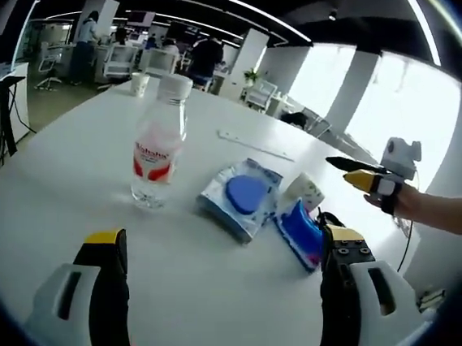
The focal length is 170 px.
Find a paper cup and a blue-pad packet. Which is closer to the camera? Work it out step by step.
Paper cup: at (140, 79), depth ≈ 52.3 cm
Blue-pad packet: at (240, 196), depth ≈ 30.2 cm
Compare the depths: 30.2 < 52.3
Answer: blue-pad packet
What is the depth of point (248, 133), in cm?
63.8
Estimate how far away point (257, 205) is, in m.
0.298
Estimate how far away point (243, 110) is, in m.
0.943
